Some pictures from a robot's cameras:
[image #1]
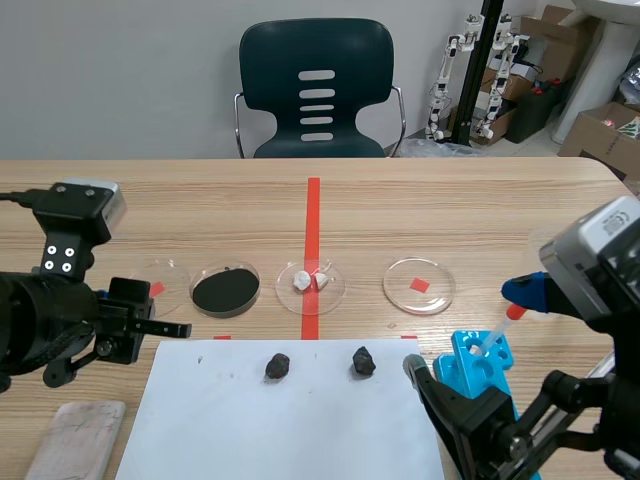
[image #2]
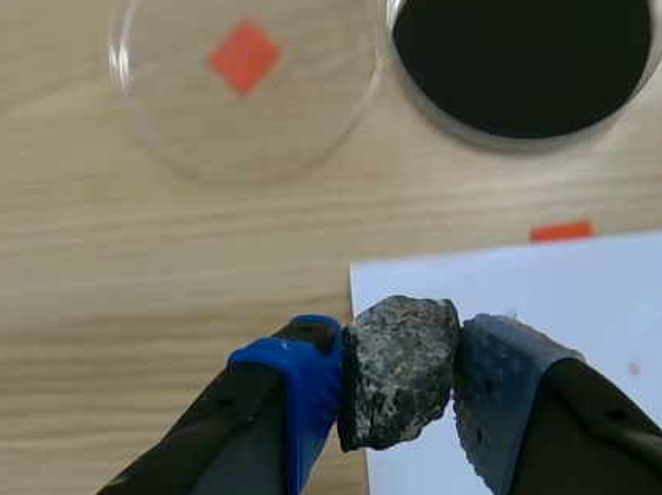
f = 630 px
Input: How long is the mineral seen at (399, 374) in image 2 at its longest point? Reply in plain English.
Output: End to end, the mineral seen at (399, 374) in image 2 spans about 32 mm.
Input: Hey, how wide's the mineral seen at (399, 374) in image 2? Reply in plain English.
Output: The true width of the mineral seen at (399, 374) in image 2 is 22 mm.
